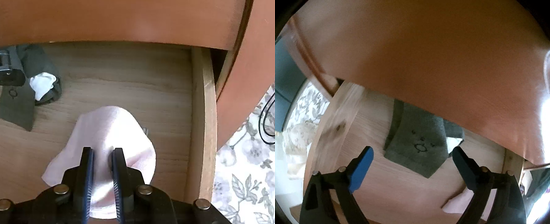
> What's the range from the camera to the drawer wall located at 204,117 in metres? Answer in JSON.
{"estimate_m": 0.162}
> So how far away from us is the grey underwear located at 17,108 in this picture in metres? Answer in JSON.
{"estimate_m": 0.232}
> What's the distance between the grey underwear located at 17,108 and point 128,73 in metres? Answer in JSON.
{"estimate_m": 0.167}
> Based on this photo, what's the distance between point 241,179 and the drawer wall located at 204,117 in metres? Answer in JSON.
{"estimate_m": 0.322}
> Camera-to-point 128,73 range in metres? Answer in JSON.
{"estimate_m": 0.253}
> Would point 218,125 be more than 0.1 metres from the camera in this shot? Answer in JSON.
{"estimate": true}
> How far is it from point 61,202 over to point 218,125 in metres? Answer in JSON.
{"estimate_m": 0.223}
